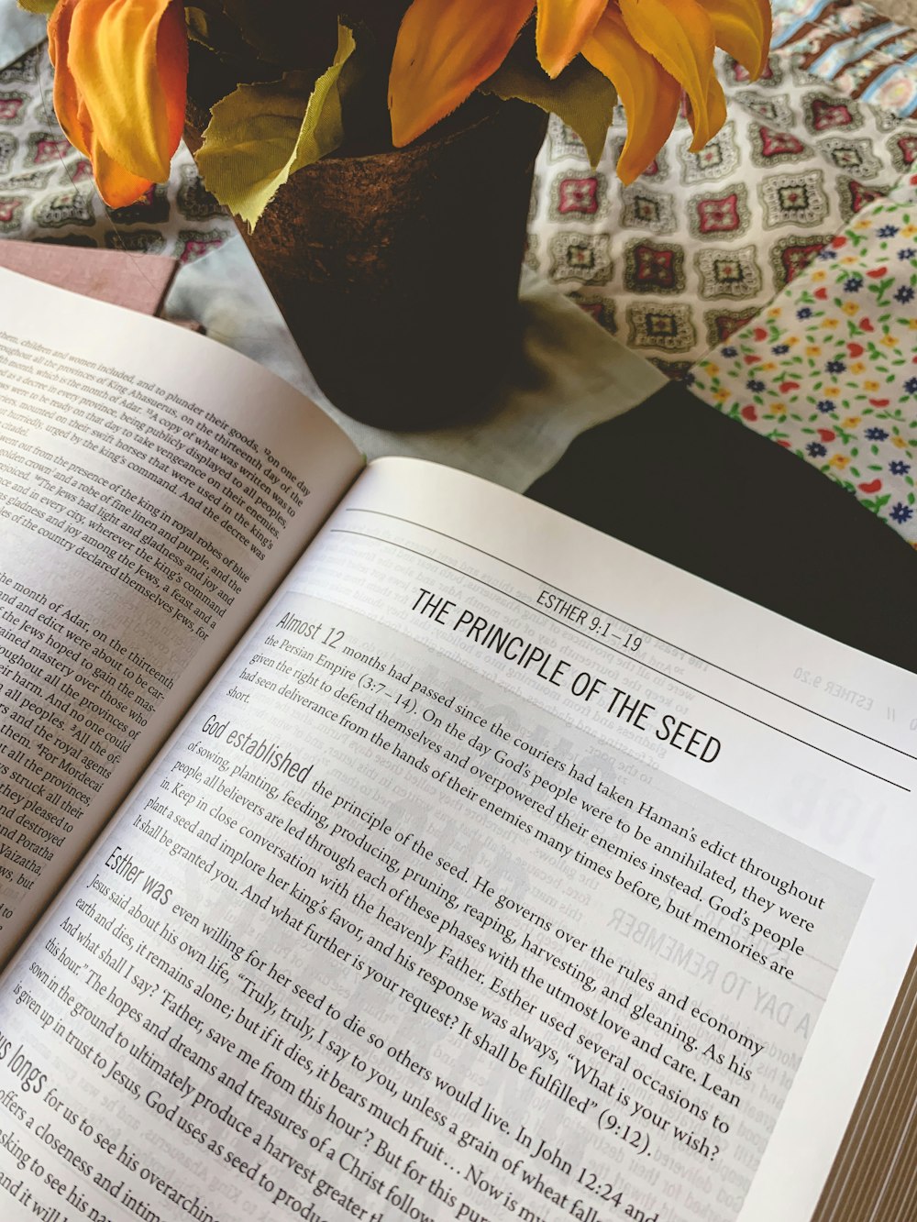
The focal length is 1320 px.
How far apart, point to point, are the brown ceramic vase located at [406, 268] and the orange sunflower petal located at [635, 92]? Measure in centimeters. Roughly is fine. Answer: 11
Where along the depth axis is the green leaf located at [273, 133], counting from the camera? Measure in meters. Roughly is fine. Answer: 0.33
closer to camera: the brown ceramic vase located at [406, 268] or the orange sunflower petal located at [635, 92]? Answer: orange sunflower petal
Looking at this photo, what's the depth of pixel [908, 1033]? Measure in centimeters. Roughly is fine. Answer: 34
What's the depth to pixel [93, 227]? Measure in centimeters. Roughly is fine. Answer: 54
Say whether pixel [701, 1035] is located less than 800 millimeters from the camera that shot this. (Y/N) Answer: Y.
